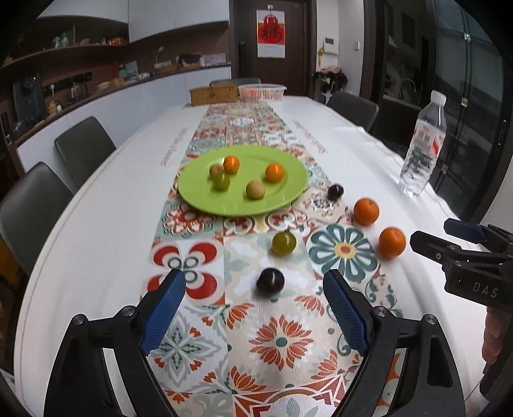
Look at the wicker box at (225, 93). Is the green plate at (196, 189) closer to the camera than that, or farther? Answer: closer
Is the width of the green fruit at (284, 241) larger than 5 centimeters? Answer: No
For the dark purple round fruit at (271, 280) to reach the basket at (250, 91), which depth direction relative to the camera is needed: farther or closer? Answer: farther
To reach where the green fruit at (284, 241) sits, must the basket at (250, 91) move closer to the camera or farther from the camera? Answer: closer
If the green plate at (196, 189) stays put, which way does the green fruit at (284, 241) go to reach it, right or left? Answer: left
